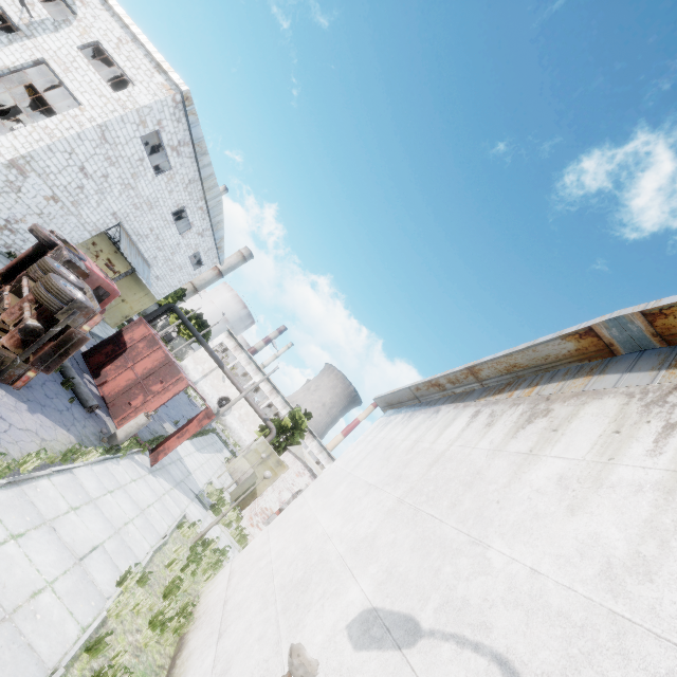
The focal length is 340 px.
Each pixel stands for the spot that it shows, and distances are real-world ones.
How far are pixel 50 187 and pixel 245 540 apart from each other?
19.6 meters

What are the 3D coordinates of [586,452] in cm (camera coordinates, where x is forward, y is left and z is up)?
(388, -285, -131)

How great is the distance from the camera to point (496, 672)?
2625mm

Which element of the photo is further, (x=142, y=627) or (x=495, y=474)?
(x=142, y=627)

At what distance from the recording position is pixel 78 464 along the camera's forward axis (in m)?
8.93

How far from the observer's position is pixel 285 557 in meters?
7.40

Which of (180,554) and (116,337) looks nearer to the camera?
(180,554)

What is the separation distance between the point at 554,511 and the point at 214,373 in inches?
2111

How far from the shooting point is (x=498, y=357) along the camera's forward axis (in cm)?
682

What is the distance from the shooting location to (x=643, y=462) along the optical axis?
3.26m

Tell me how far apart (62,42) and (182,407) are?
2576 cm

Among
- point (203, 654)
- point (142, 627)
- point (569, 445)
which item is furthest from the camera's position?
point (142, 627)

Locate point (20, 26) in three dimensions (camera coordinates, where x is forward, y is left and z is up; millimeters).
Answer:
(15211, 14284, 13999)

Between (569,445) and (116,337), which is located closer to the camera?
(569,445)

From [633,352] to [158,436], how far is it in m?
18.3

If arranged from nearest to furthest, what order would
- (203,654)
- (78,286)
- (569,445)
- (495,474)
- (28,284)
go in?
(569,445) → (495,474) → (203,654) → (78,286) → (28,284)

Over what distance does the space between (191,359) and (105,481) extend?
45278mm

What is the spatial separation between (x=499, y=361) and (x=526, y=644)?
498cm

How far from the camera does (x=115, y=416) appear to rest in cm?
1380

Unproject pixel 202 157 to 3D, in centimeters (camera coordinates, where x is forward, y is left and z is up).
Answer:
(2034, 817, 1090)

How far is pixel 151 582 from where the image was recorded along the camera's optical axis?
27.4 feet

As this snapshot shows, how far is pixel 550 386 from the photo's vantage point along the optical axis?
567cm

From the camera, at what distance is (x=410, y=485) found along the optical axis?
6184 millimetres
